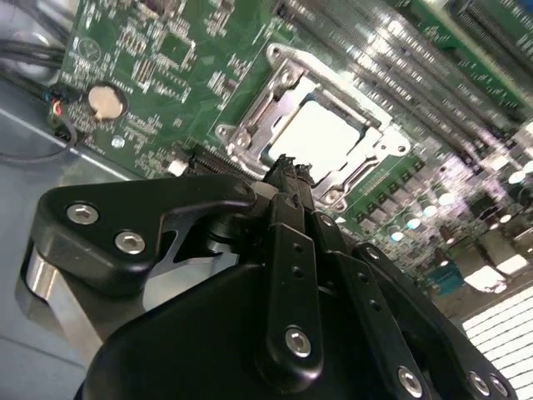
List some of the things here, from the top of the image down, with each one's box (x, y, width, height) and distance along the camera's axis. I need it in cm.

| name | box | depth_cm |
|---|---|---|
| green motherboard | [60, 0, 473, 276] | 18.3 |
| black cable | [7, 0, 62, 45] | 18.9 |
| black cable | [0, 39, 65, 19] | 19.0 |
| black cable | [0, 50, 62, 19] | 19.4 |
| black cable | [0, 63, 47, 39] | 21.0 |
| black cable | [0, 116, 78, 49] | 17.9 |

